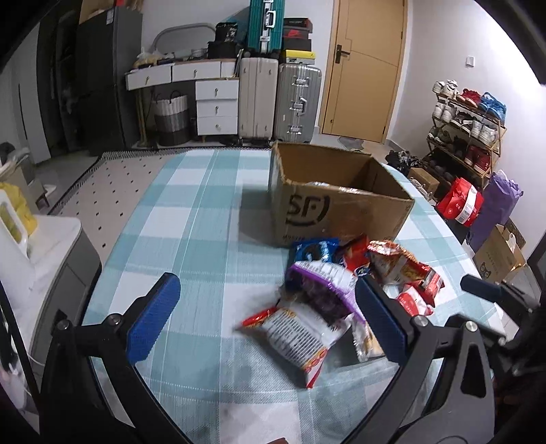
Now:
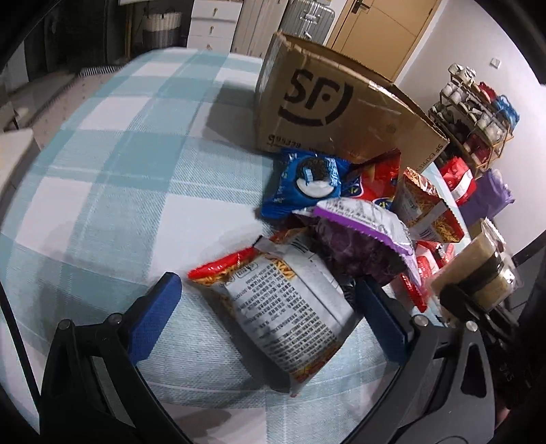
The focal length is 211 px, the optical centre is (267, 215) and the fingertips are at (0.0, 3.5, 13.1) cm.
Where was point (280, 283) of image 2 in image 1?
[289, 320]
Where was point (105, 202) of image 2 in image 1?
[183, 290]
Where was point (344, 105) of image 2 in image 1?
[326, 208]
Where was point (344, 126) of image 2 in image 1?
[330, 219]
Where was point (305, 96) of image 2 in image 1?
[300, 209]
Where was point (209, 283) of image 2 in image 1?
[253, 326]
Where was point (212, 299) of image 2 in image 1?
[256, 335]
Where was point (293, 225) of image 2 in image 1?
[298, 290]
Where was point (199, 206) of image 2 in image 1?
[245, 288]
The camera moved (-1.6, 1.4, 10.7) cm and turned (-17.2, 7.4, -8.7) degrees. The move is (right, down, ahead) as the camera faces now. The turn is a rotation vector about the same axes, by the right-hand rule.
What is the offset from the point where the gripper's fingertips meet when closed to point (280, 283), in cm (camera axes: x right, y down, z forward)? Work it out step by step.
In image 1: (289, 320)
Lens distortion: too large to triangulate
Depth by eye ≈ 10.4 cm
Right of the camera ≈ 0.6 cm
Down from the camera ≈ 3.5 cm
From the fingertips = (right, down, depth) − fingertips = (0.6, 3.5, 10.4) − (0.0, 3.5, 13.1) = (0.6, 0.0, -2.7) cm
If I closed now, would that point be between the fingertips? maybe
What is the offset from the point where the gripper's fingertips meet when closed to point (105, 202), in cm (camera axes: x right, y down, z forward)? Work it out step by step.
In image 1: (183, 290)
Lens distortion: too large to triangulate
Depth by eye ≈ 13.0 cm
Right of the camera ≈ -12.8 cm
Down from the camera ≈ -1.0 cm
From the fingertips = (right, down, depth) − fingertips = (-12.8, -1.0, 13.0) − (0.0, 3.5, 13.1) = (-12.8, -4.5, -0.1) cm
If I closed now, would that point be between the fingertips? no
